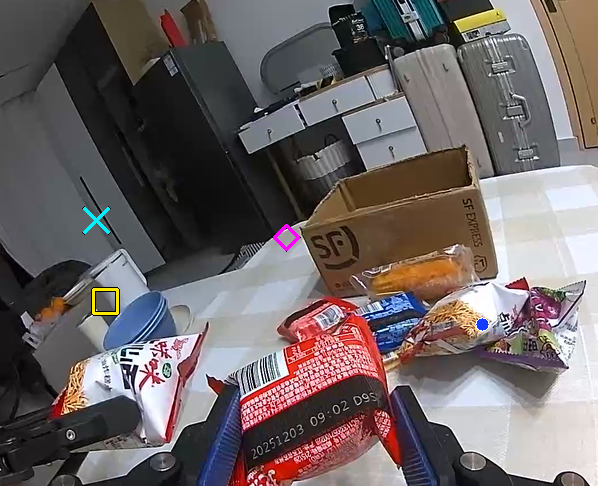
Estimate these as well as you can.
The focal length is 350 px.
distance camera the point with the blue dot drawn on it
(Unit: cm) 23 cm
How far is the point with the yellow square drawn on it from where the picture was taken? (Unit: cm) 112 cm
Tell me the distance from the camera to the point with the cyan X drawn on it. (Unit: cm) 342 cm
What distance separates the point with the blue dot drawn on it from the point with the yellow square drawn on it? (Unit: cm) 123 cm
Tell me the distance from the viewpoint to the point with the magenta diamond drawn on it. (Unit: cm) 79 cm
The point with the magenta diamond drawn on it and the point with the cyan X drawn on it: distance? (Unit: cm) 343 cm
